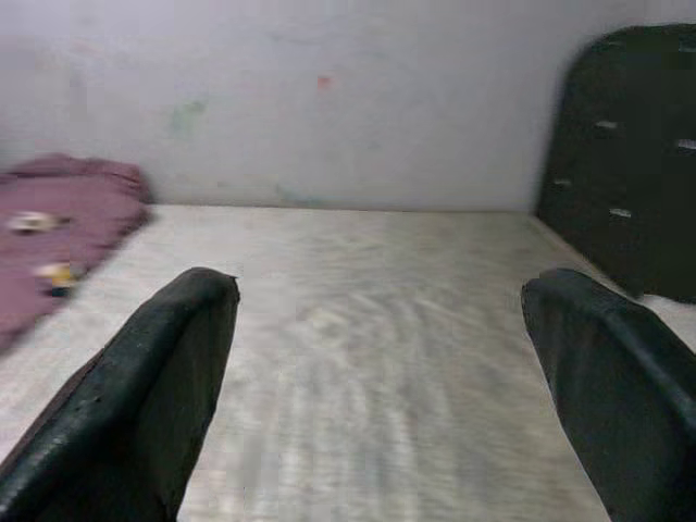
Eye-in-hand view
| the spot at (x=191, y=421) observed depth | 7.7 centimeters |
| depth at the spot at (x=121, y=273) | 101.9 centimeters |
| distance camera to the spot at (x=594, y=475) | 7.8 centimeters |
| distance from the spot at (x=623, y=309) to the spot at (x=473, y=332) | 82.1 centimeters |
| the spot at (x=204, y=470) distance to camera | 57.0 centimeters |
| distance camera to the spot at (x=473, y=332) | 86.2 centimeters |
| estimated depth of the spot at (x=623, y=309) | 7.7 centimeters |
